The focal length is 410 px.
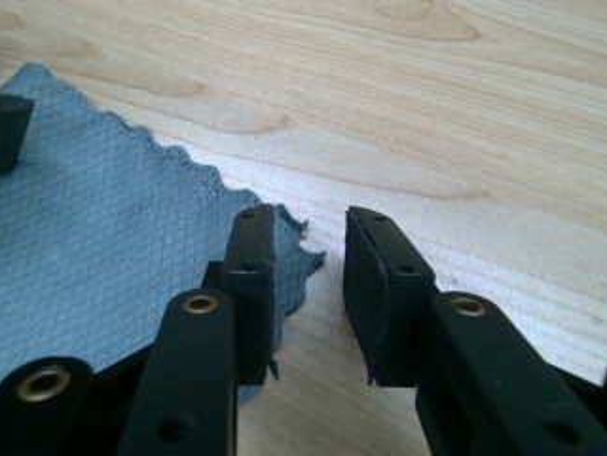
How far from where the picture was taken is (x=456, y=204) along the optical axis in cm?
12.5

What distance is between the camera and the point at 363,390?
10.5 centimetres

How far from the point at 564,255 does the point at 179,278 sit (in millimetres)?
108

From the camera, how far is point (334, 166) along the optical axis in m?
0.130

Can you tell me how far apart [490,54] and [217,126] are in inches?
3.87

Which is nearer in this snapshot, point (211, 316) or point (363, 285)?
point (211, 316)

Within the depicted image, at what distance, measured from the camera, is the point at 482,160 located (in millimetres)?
131

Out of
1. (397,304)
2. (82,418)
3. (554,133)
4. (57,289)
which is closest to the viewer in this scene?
(82,418)

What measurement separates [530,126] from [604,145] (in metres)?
0.022

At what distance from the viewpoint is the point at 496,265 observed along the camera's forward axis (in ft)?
0.386

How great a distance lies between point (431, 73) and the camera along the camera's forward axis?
0.474ft

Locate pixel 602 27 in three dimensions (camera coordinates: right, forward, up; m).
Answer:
(0.106, 0.153, 0.071)

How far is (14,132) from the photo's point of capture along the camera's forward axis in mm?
94

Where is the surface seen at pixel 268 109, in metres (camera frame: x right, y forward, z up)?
(-0.012, 0.138, 0.040)

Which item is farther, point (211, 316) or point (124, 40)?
point (124, 40)

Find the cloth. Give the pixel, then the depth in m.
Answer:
[65, 236], 0.120 m

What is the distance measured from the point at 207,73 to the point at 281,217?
6.3 centimetres

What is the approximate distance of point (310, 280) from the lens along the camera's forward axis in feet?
0.376
